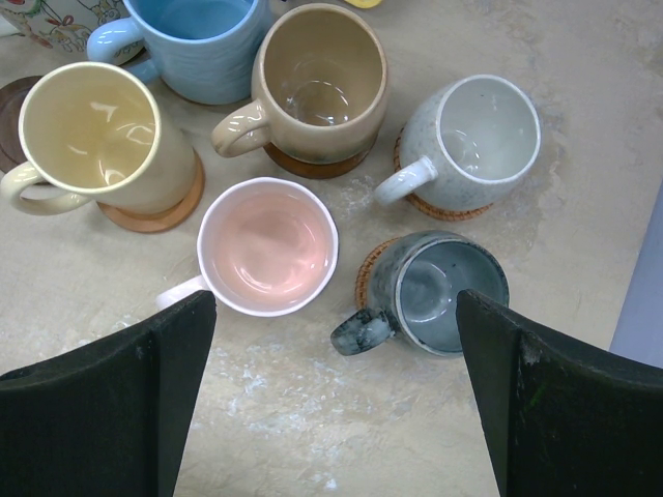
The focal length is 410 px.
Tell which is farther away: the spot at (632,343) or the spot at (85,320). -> I'd go with the spot at (632,343).
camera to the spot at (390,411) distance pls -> 35.8 centimeters.
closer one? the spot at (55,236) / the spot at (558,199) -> The spot at (55,236), I think.
